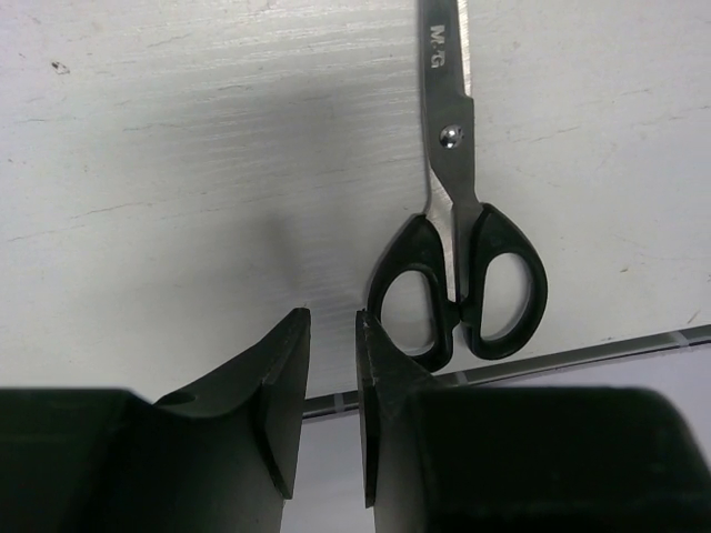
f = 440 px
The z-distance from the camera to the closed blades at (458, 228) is 14.3 cm.
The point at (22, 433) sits 3.2 cm from the camera.
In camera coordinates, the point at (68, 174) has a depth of 12.5 cm.
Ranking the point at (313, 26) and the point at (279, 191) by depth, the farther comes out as the point at (279, 191).
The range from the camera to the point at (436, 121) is 12.5 cm.
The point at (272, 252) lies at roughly 14.4 cm from the camera.
